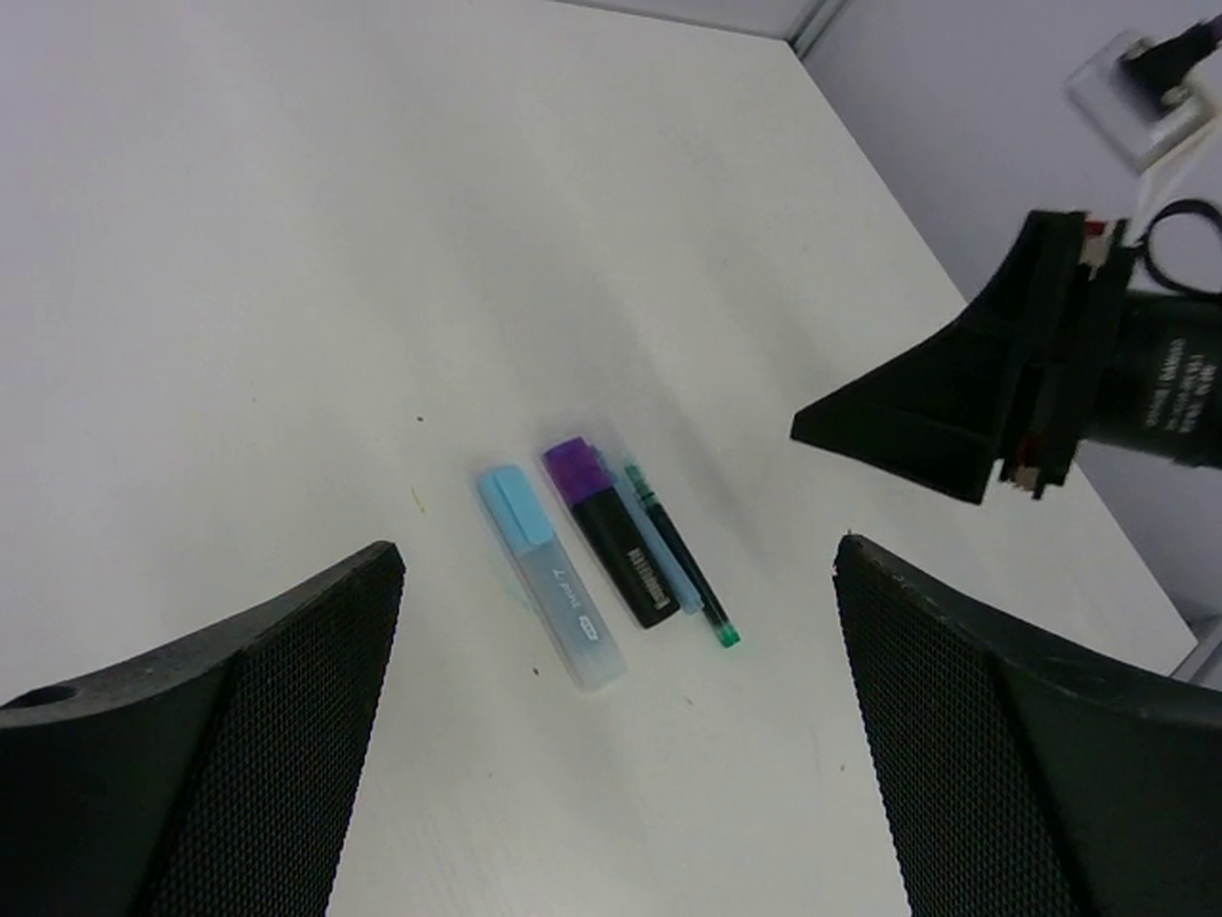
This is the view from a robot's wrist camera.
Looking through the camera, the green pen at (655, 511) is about 41.0cm away.
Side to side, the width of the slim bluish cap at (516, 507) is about 2.2cm.
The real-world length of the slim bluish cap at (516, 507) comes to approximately 4.3cm.
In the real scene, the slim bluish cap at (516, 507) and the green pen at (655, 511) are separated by 8.4cm, point to point.
